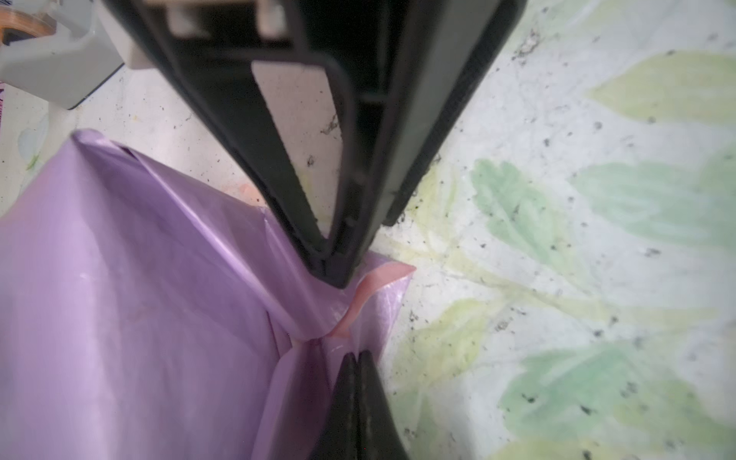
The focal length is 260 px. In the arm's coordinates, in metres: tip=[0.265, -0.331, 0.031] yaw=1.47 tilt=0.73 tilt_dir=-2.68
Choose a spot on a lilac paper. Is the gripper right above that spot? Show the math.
Lilac paper: pixel (162, 294)
Spot straight below the gripper: (374, 354)
Gap right in the picture ≈ -0.045 m
Gap up in the picture ≈ 0.029 m
Picture right, in the arm's axes = (cos(yaw), sin(yaw)) = (cos(1.47), sin(1.47)) = (0.101, 0.995)
Picture up, in the arm's axes = (-sin(yaw), cos(yaw)) = (-0.995, 0.101)
Move = gap right × picture right + gap up × picture up = -0.045 × (0.101, 0.995) + 0.029 × (-0.995, 0.101) = (-0.033, -0.042) m
Target = tip + move = (0.265, -0.331) + (-0.033, -0.042) = (0.232, -0.373) m
Length of the move = √((-0.033)² + (-0.042)²) = 0.053 m
Lined up (within 0.02 m)? 0.053 ≥ 0.02, so no
